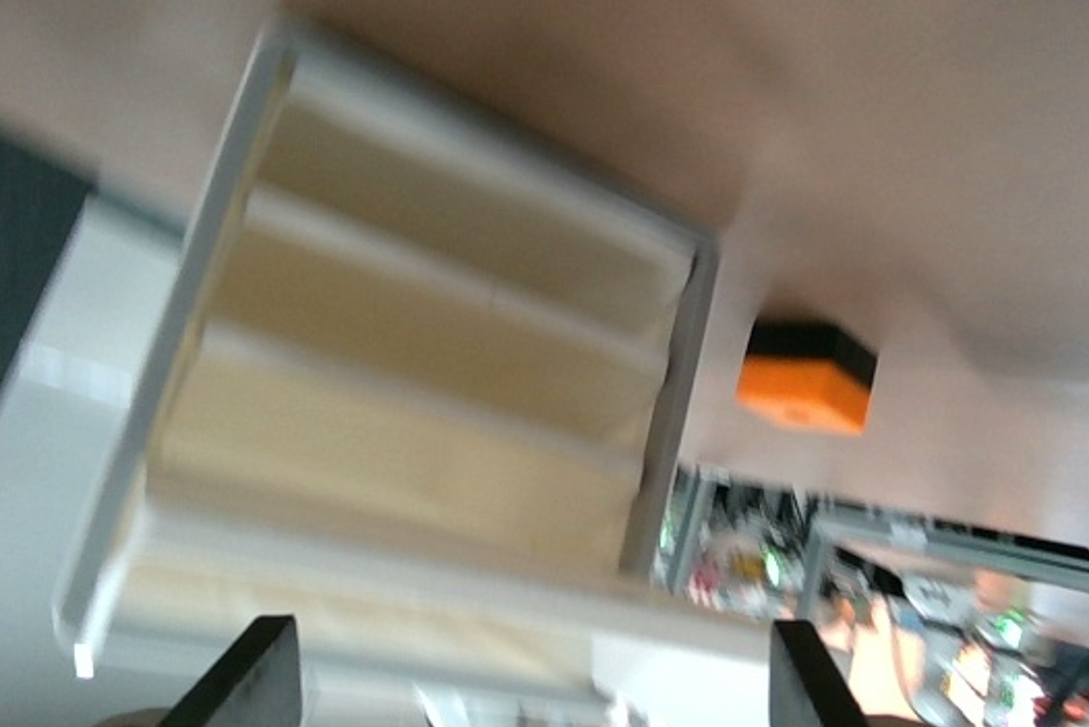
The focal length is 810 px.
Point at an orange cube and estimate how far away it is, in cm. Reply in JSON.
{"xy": [806, 377], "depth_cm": 59.4}
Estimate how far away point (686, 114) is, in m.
0.37
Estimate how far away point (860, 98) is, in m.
0.33
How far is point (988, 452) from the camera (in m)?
0.83
